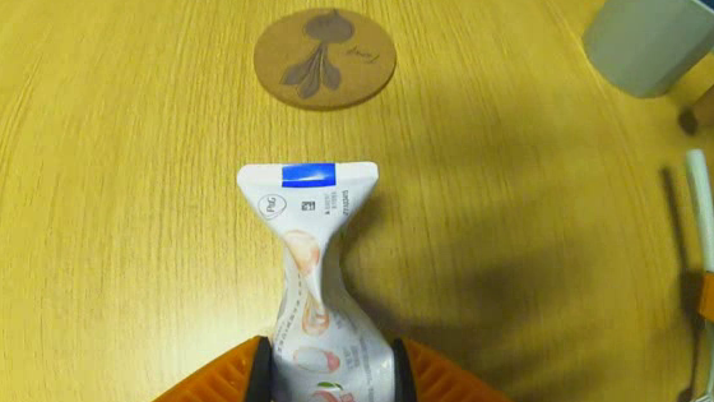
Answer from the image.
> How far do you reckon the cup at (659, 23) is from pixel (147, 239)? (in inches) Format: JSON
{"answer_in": 11}
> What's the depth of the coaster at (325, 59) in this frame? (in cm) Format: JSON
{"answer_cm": 20}
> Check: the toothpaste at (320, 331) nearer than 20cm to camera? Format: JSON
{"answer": true}
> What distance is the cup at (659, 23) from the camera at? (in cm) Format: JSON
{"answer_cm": 15}
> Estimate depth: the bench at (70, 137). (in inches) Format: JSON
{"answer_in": 7}
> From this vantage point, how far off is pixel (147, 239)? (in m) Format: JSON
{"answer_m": 0.16}
